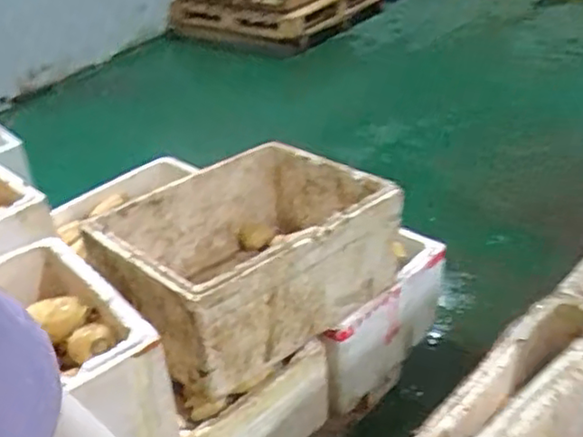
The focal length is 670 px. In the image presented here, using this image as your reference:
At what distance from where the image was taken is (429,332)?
2.118 meters

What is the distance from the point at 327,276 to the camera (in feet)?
4.715

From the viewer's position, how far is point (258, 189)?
1788 millimetres

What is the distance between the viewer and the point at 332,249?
55.55 inches

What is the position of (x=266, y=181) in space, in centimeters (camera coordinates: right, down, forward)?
(-6.8, -9.9, 177.9)

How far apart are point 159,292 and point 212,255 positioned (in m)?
0.459

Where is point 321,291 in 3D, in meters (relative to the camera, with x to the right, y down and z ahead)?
(0.064, 0.158, 1.444)

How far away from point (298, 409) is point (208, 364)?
372 mm

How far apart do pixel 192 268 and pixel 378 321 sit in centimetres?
49.4

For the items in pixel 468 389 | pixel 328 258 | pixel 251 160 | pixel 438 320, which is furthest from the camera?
pixel 438 320

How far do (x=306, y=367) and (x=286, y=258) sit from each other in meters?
0.324

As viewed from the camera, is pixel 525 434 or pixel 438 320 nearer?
pixel 525 434

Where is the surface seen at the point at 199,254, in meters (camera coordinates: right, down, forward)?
(-0.243, 0.094, 1.742)

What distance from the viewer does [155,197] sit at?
62.71 inches

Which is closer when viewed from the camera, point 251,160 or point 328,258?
point 328,258

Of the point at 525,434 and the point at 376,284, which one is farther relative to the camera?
the point at 376,284

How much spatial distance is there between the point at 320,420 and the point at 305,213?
0.511 m

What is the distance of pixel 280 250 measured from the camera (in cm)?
131.3

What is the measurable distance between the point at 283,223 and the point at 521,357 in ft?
2.984

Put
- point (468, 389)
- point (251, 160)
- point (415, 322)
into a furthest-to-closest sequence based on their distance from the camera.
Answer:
point (415, 322) > point (251, 160) > point (468, 389)

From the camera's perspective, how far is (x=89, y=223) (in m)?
1.467

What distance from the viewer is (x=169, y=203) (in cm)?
161.4

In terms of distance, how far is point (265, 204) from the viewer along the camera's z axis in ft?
5.910
